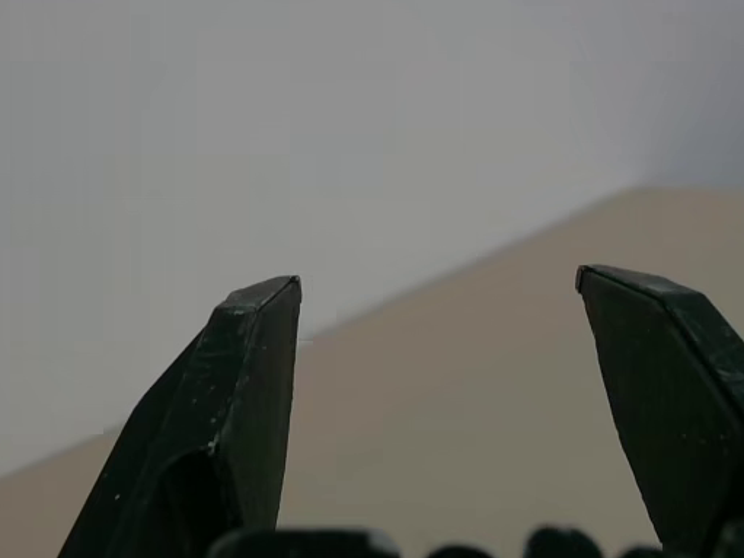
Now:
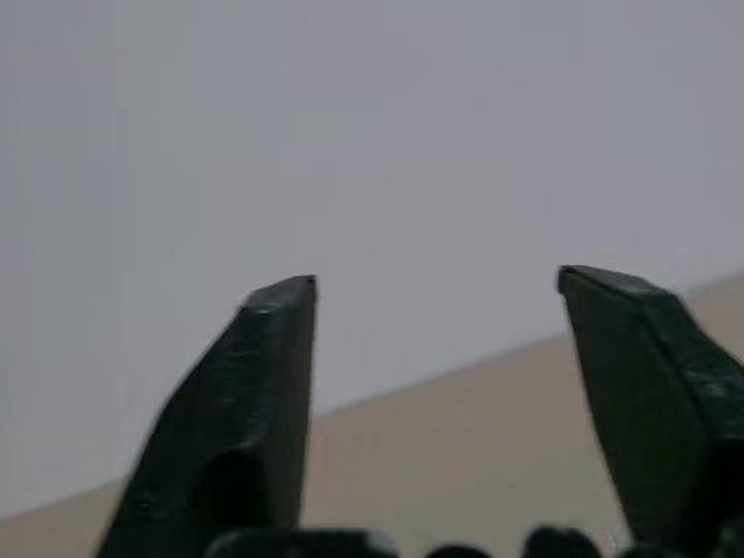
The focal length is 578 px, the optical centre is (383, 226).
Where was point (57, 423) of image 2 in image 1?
out of view
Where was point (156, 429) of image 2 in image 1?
on the gripper
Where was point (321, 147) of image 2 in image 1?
[125, 124]
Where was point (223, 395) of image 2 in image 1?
on the gripper
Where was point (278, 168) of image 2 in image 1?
[77, 148]
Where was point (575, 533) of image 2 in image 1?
on the gripper
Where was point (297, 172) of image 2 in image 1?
[100, 152]
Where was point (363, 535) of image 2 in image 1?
on the gripper
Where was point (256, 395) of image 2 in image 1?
on the gripper
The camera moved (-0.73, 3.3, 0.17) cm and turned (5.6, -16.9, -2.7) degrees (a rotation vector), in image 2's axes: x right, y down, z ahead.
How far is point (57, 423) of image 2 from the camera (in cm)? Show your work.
Same point in image 1: out of view, so can't triangulate
Depth ≈ 56.1 cm
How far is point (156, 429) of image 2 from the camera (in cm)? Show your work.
Same point in image 1: it moves with the camera, so can't triangulate
Depth ≈ 6.3 cm
